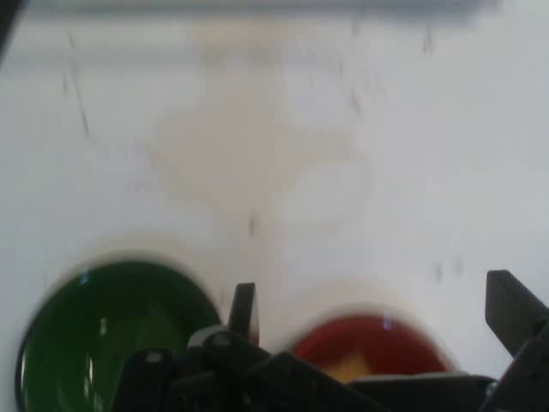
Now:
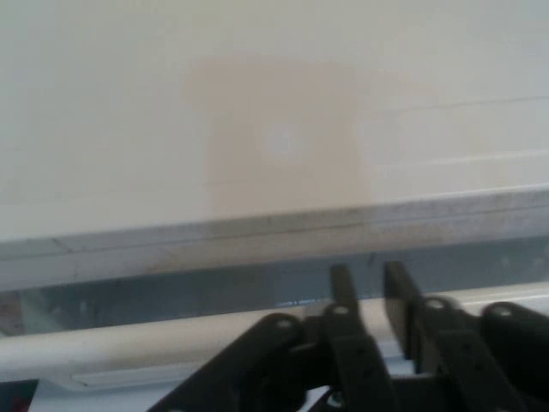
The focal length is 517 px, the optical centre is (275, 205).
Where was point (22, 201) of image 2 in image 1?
out of view
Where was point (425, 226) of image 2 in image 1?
out of view
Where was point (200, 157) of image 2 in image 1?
out of view
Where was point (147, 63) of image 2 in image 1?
out of view
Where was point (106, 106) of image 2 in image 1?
out of view
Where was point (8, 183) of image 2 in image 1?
out of view
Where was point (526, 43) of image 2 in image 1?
out of view
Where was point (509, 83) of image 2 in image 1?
out of view
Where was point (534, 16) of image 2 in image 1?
out of view
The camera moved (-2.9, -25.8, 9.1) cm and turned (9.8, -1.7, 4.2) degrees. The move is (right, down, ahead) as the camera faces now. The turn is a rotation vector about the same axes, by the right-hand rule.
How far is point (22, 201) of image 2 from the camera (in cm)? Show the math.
Match in image 1: out of view, so can't triangulate
Depth ≈ 23.8 cm
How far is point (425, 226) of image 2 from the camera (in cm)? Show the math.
Match in image 1: out of view, so can't triangulate
Depth ≈ 25.5 cm
